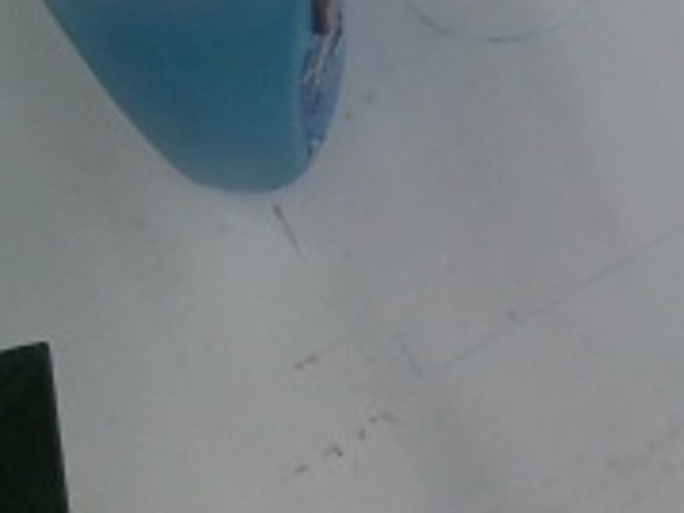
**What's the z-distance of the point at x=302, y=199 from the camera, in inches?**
Approximately 10 in.

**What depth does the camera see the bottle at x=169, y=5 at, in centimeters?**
The bottle at x=169, y=5 sits about 10 cm away.

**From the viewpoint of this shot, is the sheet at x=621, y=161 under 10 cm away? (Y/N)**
N

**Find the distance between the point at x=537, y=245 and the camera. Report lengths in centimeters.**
It's about 25 cm away.

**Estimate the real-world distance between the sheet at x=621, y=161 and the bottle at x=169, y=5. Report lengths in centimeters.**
It's about 18 cm.

